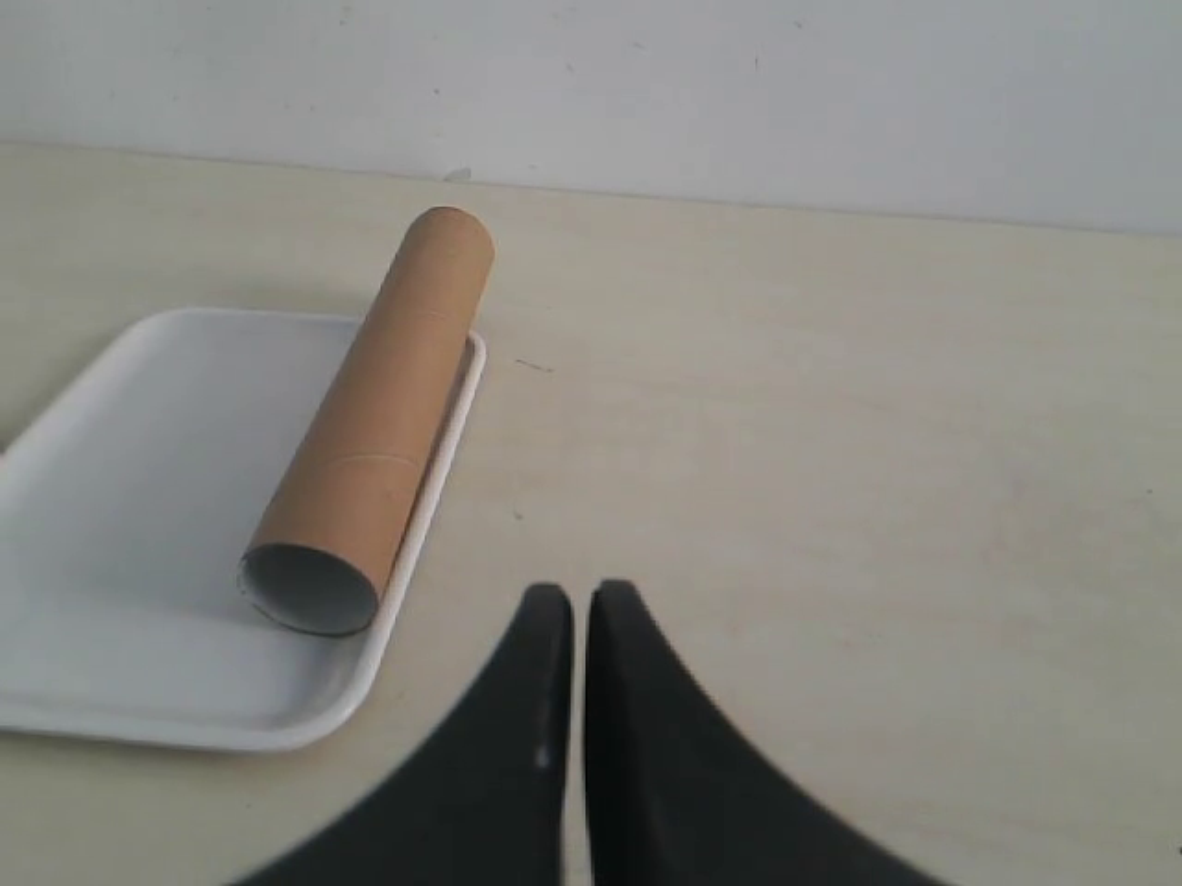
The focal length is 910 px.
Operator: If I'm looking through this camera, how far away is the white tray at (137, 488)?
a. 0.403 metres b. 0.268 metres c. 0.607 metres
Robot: a
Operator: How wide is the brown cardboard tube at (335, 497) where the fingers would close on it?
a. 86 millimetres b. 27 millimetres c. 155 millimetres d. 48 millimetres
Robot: d
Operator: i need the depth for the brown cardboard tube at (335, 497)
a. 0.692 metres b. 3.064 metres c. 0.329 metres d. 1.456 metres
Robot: c
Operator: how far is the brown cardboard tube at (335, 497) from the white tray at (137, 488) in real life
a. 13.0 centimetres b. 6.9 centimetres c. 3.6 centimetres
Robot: a
